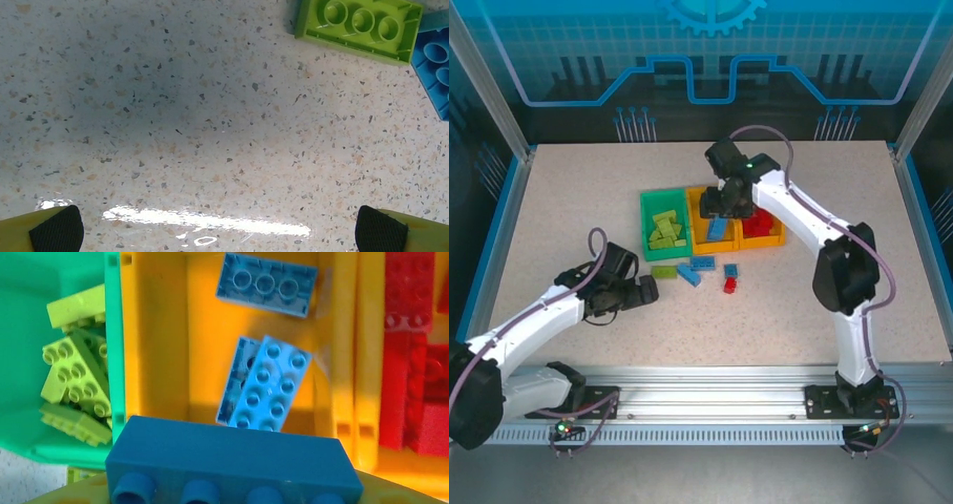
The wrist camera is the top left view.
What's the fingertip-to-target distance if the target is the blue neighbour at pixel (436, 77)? 15.1 cm from the fingertips.
